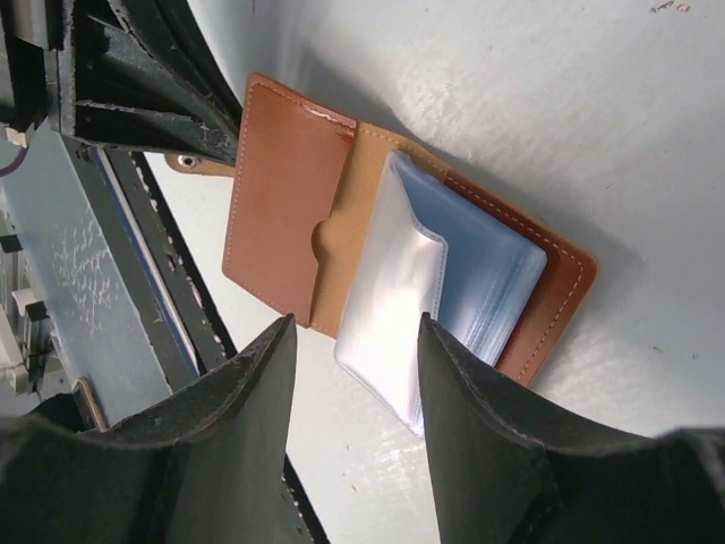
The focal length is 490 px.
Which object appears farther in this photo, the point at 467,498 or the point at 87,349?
the point at 87,349

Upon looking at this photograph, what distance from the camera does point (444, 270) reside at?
160 mm

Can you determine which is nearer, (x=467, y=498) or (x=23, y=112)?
(x=467, y=498)

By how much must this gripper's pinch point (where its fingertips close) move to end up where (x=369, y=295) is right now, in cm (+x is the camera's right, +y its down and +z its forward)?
(0.5, -0.8, 3.9)

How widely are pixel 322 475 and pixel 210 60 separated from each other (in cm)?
22.7

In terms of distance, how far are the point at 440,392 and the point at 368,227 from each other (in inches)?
3.72

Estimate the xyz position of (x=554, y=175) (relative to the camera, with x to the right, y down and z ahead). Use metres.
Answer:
(0.057, -0.029, 0.145)

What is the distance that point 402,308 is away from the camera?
17.5 cm

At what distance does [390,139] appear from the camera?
17.6 cm

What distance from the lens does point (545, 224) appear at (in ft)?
0.48

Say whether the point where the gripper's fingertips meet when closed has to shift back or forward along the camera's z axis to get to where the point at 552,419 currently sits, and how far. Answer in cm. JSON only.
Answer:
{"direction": "back", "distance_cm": 7.4}

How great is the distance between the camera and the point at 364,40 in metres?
0.18

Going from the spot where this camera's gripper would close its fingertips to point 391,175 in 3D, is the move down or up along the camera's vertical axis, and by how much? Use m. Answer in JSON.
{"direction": "up", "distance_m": 0.051}

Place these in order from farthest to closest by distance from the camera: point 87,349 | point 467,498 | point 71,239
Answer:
point 87,349, point 71,239, point 467,498

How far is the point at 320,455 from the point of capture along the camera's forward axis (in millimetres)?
281

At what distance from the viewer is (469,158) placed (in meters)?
0.16

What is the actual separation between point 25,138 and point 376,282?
0.15 m

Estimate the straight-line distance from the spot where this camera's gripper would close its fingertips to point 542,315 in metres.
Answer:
0.06

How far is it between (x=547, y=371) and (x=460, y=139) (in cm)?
8.3

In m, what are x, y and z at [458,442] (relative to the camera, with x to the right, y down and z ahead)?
(0.017, 0.031, 0.089)

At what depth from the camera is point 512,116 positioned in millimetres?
149

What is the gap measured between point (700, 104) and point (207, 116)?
178mm

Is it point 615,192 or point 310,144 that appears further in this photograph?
point 310,144

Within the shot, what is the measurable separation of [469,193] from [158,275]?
299 mm

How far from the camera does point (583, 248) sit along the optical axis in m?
0.14

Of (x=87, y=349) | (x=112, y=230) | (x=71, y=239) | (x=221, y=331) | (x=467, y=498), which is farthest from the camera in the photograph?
(x=87, y=349)

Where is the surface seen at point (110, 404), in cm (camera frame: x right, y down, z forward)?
(-30.9, 16.2, 59.5)
